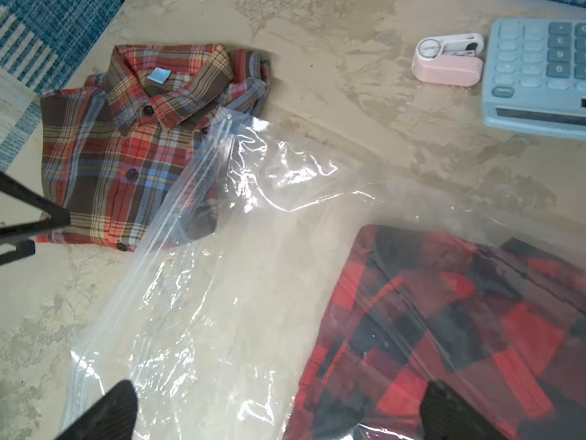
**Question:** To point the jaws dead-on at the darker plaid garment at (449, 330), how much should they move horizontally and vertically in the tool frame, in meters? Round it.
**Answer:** Right 0.14 m, then down 0.09 m.

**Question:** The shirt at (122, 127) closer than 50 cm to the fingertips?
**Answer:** Yes.

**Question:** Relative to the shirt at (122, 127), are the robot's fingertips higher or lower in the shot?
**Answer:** Lower.

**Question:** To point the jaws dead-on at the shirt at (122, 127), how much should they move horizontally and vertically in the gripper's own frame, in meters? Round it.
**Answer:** Left 0.19 m, then up 0.03 m.

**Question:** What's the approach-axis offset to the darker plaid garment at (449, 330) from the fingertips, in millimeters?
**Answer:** Approx. 129 mm.

